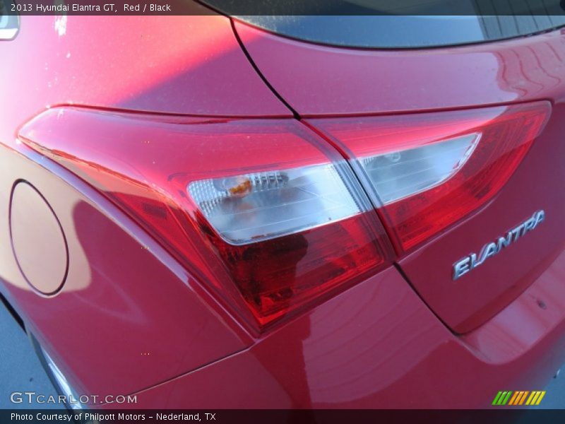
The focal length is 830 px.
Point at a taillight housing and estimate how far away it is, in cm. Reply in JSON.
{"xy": [229, 201], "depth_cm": 96.0}
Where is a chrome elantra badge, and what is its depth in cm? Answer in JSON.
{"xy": [496, 245], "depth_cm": 109.4}
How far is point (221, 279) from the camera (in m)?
0.977
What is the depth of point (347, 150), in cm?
97.1
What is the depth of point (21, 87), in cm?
113.9
